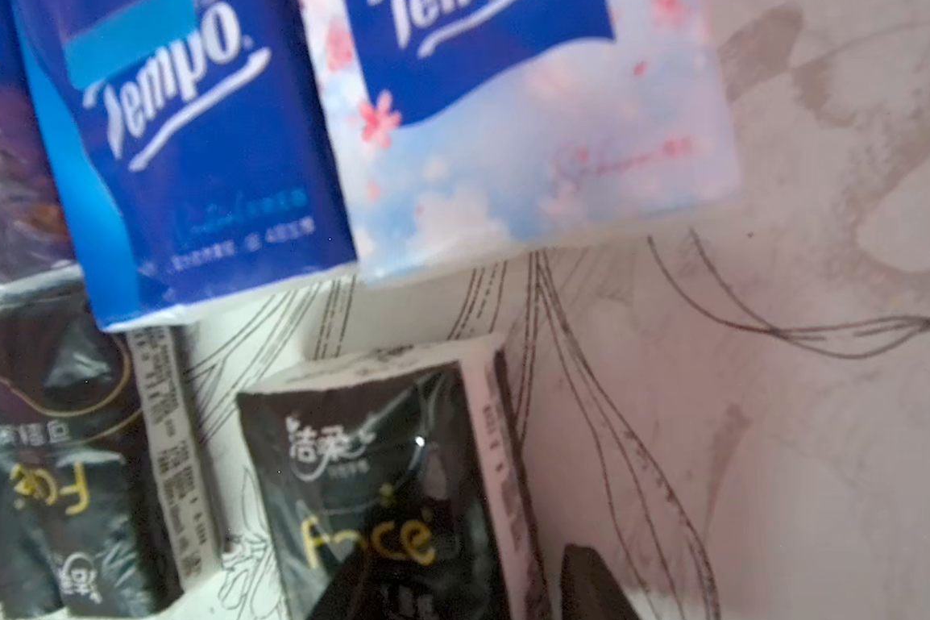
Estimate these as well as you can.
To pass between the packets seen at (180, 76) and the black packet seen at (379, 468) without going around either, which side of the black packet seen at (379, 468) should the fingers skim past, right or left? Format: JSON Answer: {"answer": "left"}
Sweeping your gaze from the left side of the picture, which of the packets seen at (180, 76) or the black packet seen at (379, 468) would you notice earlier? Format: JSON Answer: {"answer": "the packets"}
